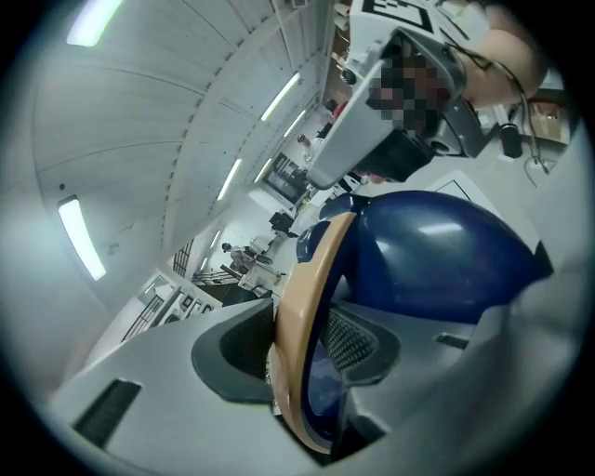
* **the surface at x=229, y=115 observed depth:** 1.93 meters
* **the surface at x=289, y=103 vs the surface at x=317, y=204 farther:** the surface at x=289, y=103
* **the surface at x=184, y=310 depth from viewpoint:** 2.02 meters
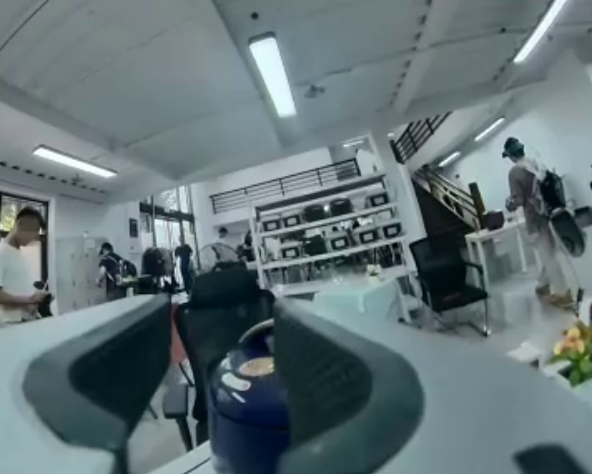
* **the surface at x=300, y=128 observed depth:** 3.58 meters
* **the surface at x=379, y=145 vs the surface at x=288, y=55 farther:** the surface at x=379, y=145
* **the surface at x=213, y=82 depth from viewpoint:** 2.01 meters
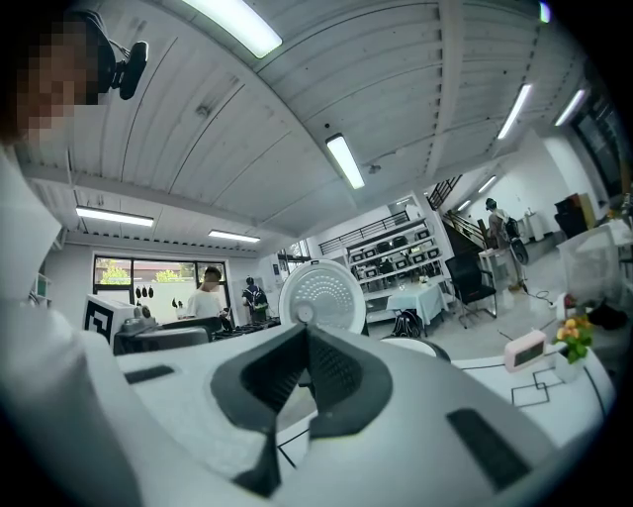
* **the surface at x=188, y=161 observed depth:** 1.33 meters
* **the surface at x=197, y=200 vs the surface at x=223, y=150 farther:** the surface at x=197, y=200
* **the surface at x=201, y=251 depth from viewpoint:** 3.60 meters
